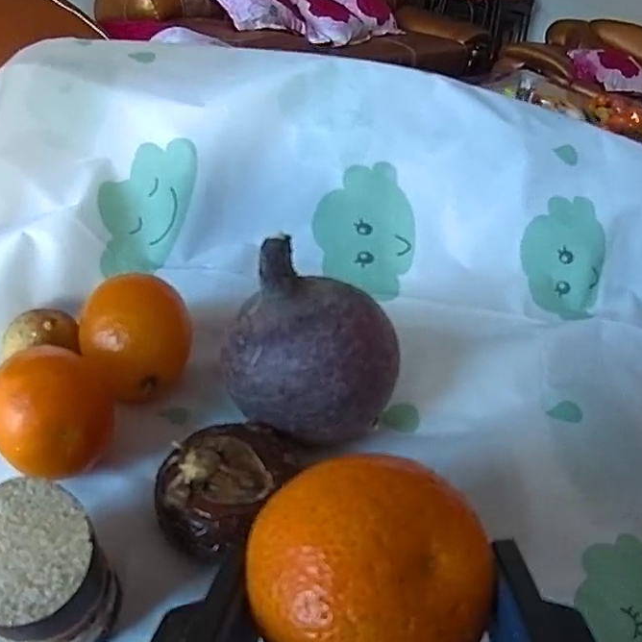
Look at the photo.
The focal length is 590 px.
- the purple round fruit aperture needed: 46mm
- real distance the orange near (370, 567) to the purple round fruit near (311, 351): 70mm
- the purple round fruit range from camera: 146mm
